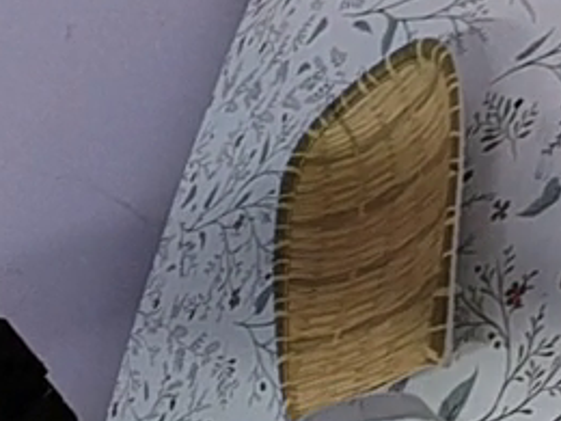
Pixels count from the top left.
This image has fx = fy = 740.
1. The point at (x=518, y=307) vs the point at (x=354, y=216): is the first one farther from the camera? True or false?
False
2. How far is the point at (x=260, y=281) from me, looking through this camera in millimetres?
555 mm
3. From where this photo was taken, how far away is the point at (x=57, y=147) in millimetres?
820 mm
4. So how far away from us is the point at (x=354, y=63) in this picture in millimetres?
556 mm
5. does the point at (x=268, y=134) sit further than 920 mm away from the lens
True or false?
False
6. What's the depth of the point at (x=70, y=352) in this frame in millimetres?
815 mm
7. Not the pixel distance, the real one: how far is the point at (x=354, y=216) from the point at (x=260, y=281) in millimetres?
128 mm
